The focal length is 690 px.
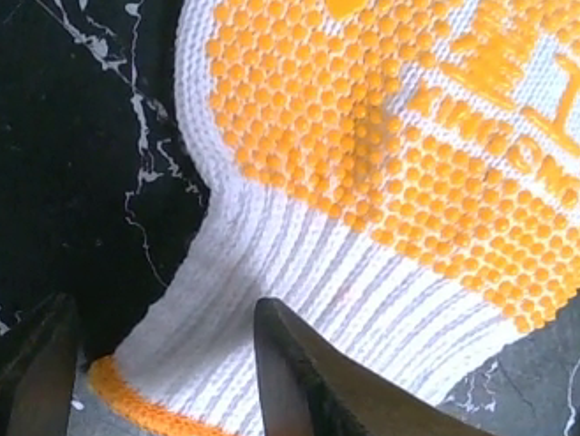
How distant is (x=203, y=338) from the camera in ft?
0.49

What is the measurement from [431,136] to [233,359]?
6.3cm

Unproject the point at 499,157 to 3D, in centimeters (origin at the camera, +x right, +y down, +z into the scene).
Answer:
(4.4, -1.3, 15.6)

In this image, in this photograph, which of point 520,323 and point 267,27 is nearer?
point 267,27

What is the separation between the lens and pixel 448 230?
0.512 ft

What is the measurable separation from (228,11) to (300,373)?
7.5 cm

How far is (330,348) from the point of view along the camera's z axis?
113 millimetres

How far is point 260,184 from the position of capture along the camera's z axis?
0.477 ft

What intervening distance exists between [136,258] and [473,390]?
0.09 metres

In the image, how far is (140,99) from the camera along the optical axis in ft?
0.47

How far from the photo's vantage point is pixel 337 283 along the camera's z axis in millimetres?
153

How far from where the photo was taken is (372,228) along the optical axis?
152mm

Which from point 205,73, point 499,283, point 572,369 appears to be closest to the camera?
point 205,73

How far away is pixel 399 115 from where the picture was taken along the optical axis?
149mm

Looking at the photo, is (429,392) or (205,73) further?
(429,392)

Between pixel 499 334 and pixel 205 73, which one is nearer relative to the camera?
pixel 205 73

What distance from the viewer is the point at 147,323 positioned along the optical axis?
14.7cm

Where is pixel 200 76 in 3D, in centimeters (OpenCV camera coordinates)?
(-1.8, -2.9, 14.0)

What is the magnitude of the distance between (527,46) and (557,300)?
0.190 feet

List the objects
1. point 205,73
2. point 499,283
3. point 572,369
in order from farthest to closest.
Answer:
point 572,369, point 499,283, point 205,73

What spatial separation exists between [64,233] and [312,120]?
58 mm

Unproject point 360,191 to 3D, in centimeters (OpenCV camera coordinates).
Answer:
(1.4, -0.6, 15.1)
